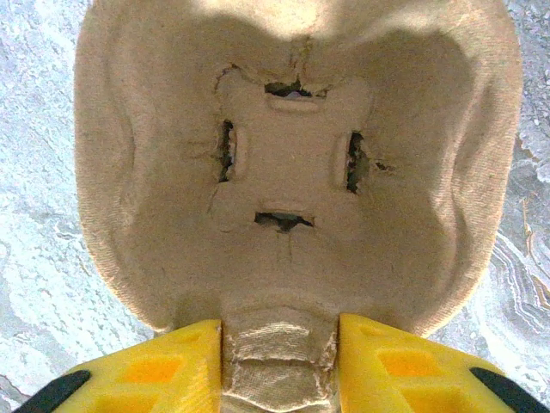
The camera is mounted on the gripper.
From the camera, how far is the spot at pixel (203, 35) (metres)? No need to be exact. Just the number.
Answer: 0.09
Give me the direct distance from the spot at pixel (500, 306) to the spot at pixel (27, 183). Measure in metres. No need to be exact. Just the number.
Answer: 0.23
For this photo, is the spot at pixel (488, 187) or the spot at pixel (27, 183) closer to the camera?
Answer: spot at pixel (488, 187)
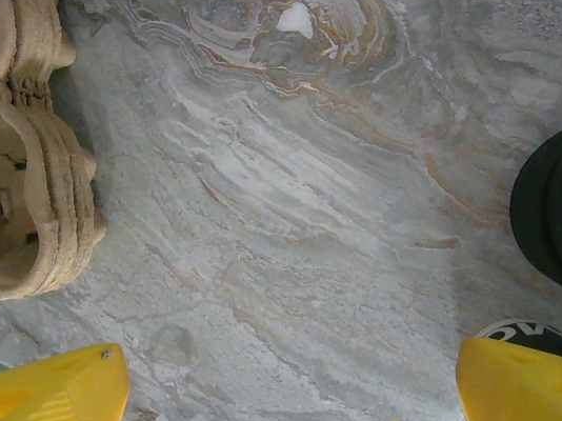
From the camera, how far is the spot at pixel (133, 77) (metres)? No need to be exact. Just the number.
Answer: 0.26
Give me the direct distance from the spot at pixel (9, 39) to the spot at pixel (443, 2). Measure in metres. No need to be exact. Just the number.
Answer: 0.22
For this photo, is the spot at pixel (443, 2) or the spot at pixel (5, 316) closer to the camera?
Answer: spot at pixel (443, 2)
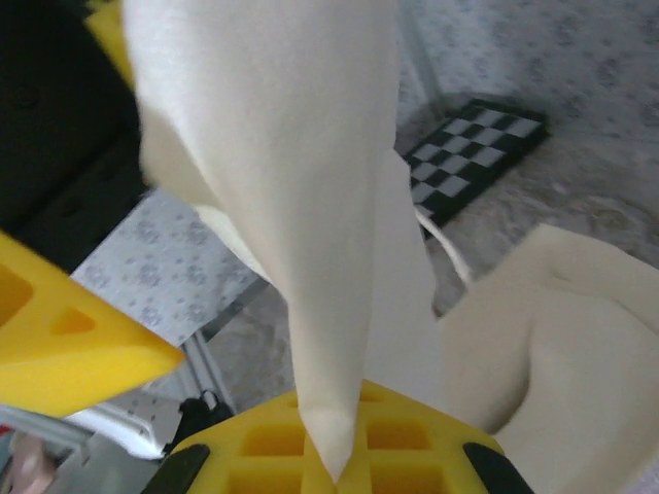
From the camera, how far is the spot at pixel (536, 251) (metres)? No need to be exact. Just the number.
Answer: 0.26
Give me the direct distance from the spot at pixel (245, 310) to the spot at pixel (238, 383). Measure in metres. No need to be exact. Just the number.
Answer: 0.16
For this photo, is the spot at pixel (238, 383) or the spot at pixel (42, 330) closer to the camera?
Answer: spot at pixel (42, 330)
